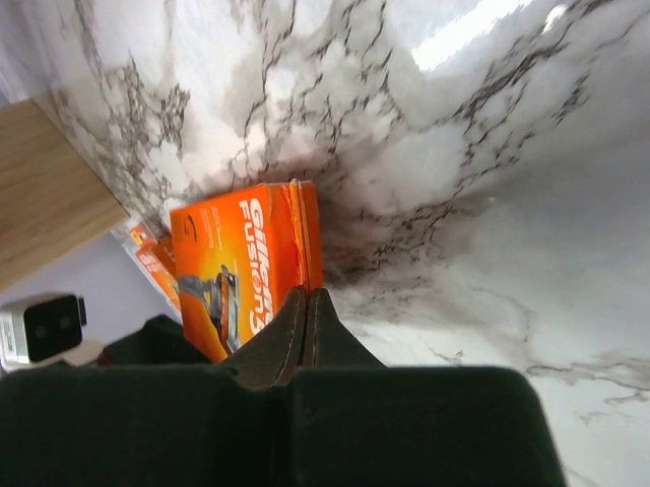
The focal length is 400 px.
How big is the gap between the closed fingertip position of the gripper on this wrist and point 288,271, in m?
0.014

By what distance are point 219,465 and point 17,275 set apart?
1.688 feet

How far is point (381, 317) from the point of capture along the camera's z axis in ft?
0.718

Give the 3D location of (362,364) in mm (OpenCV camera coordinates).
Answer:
(7, 24, 79)

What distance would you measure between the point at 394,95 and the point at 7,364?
0.309 m

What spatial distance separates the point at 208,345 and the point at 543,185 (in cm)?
21.7

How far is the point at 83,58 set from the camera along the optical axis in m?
0.299

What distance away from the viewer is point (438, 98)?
0.393 ft

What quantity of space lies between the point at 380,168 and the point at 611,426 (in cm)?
13.1

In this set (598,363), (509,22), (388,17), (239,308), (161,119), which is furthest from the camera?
(161,119)

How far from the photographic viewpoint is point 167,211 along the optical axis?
1.258 ft

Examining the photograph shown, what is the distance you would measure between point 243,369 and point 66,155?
0.541 meters

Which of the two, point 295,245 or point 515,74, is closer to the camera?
point 515,74

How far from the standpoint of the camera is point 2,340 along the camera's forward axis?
0.269 metres

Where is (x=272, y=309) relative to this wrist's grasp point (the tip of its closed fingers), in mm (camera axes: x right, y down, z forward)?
(-16, 6, 13)

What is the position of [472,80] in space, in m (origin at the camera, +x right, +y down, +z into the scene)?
(0.040, -0.046, 0.109)

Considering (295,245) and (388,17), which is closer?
(388,17)

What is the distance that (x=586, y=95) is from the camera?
0.093 metres

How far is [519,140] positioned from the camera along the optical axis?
4.33 inches

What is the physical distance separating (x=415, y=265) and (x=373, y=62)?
8.4 cm

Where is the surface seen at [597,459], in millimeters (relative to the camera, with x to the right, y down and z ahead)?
(113, 89, 165)

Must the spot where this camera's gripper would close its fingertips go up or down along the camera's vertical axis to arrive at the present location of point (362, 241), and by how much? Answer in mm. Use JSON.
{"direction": "up", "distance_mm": 21}

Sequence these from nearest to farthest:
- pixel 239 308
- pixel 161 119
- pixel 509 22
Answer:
pixel 509 22, pixel 239 308, pixel 161 119

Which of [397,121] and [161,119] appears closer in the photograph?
[397,121]

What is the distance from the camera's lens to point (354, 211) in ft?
0.592

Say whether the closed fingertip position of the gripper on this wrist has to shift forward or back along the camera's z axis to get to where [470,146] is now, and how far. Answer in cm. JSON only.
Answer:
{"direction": "back", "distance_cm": 2.8}

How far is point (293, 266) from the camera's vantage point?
155 millimetres
